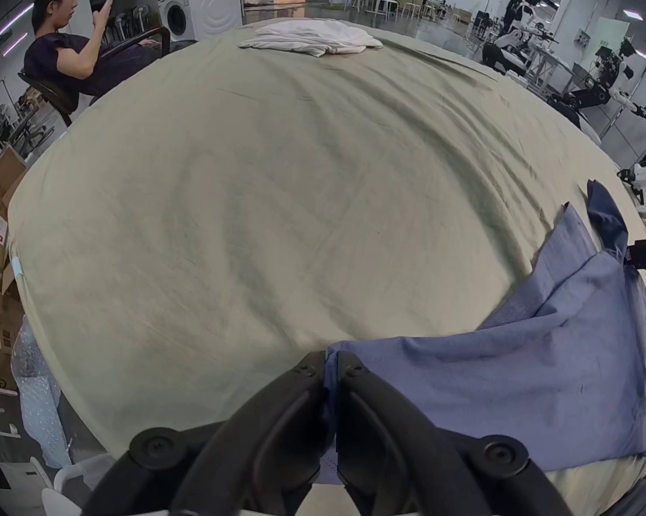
Find the real distance, not the image one, between the spot at pixel <489, 179> and the spot at pixel <477, 292>.
a: 22.0 cm
b: 14.0 cm
Answer: b
What distance separates the spot at pixel <236, 249> from the camera?
a: 42.5 cm
b: 26.2 cm
c: 16.1 cm
Answer: c
How far do you reckon the spot at pixel <198, 417> is from the spot at pixel <520, 121>?
a: 61.7 cm
b: 93.1 cm
Answer: a
How far does the camera sit from the spot at pixel <476, 142>?
a: 23.8 cm
b: 47.6 cm
Answer: a
In the actual world, the spot at pixel <476, 142> is how far from the spot at pixel <494, 174>?
a: 5.7 cm
b: 11.7 cm
c: 8.2 cm
Answer: a
How far back is the spot at pixel <489, 179> relative to the spot at pixel <198, 417>, as seen by the camera?
a: 9.7 cm
b: 17.0 cm
Answer: a
